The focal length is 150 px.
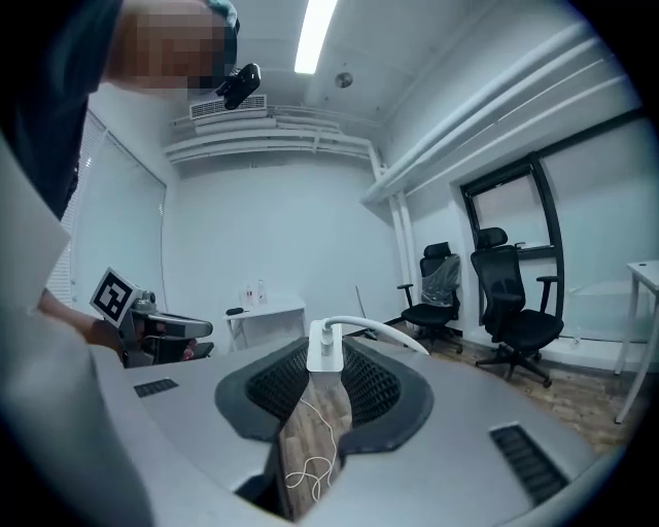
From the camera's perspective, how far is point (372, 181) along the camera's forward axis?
99.74 inches

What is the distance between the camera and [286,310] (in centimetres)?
140.3

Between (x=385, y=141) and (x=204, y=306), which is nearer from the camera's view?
(x=204, y=306)

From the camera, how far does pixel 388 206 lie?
8.468 feet

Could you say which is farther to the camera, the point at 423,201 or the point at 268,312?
the point at 423,201

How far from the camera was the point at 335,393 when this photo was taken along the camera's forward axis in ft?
3.713

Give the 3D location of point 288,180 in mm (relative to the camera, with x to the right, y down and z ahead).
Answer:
(-567, -1196, 2127)

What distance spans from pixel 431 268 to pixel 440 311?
569 mm

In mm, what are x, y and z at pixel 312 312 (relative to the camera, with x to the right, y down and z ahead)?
(-199, 699, 2058)

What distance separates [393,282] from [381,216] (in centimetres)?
113.1

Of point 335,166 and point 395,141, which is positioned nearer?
point 395,141

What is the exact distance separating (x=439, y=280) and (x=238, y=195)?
2.844 metres

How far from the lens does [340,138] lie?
1.843 m

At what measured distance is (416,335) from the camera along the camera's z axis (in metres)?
1.890

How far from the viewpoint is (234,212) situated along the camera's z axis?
1.884 metres

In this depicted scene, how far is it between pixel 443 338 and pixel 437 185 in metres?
1.926

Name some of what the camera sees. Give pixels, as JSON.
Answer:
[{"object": "charger", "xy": [327, 351]}]

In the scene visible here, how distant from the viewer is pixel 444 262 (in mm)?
1606
